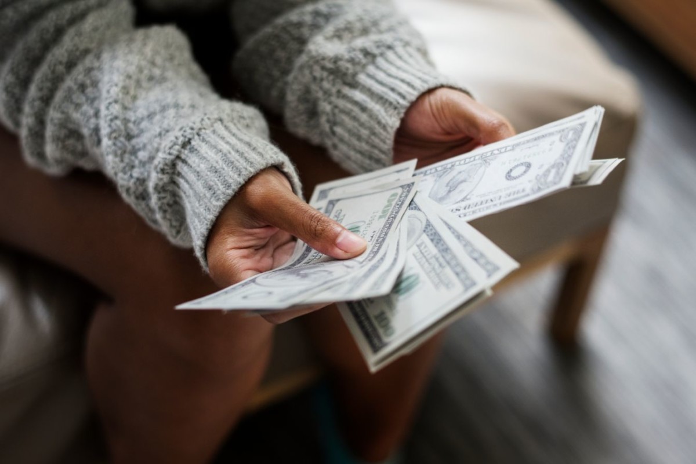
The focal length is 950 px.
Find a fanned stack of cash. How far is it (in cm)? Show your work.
Position in the image: (421, 238)
Opposite edges: (177, 307), (598, 131)
Span in pixels = √((598 - 177)² + (307 - 131)²) = 456 px
True span ≈ 24.7 cm
Depth = focal length · true span / span in pixels = 950 · 24.7 / 456 = 51.5 cm
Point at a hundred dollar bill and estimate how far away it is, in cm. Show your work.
Position in the image: (321, 267)
Opposite edges: (178, 309), (417, 185)
Span in pixels = √((417 - 178)² + (309 - 185)²) = 269 px
True span ≈ 14.6 cm
Depth = focal length · true span / span in pixels = 950 · 14.6 / 269 = 51.6 cm
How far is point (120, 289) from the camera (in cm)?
62.8
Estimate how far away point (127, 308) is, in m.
0.629
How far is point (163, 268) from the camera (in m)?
0.605
